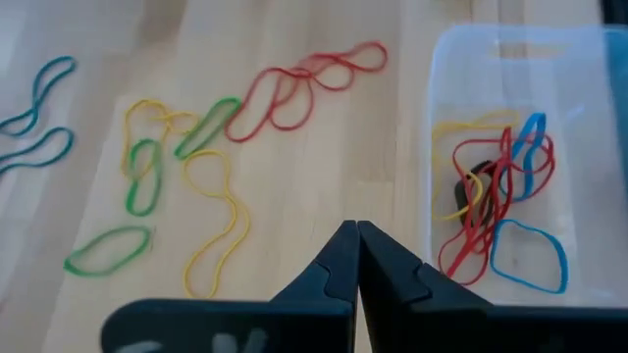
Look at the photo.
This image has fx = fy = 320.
Is the camera closer to pixel <56, 128> than to pixel <601, 165>?
A: No
B: Yes
=> A
how far away is the bin at <599, 118> from the camera in this shot
A: 6.3 cm
B: 3.0 cm
C: 13.1 cm
D: 27.2 cm
=> D
Give me the range from the camera to pixel <299, 129>.
A: 29.4 cm
B: 62.5 cm
=> A
how about pixel <112, 224>, is it farther than 47 cm from the camera
A: No
B: Yes
=> A
How far off is pixel <369, 135> from whoever took this picture?
A: 59.8 cm
B: 28.6 cm
C: 124.9 cm
=> B
How far is pixel <493, 148> from where the picture was taken?
A: 52.2 cm
B: 100.3 cm
C: 27.2 cm
=> C
So is pixel <503, 224> further from the camera than 10 cm, would you say?
A: Yes
B: No
=> A
